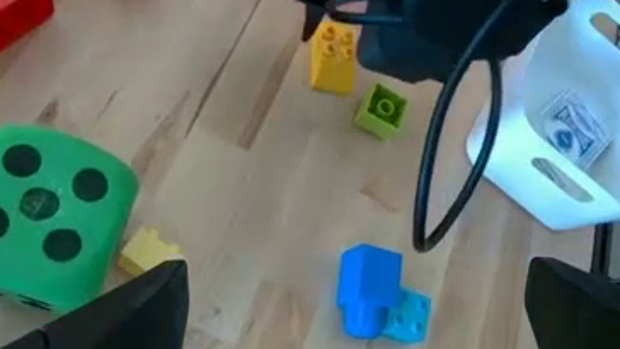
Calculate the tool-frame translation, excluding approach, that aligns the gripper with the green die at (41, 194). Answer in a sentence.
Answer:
You'd move 14.0 cm to the left and 3.9 cm down.
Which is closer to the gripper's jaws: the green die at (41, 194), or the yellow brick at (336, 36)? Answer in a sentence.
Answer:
I'd say the green die.
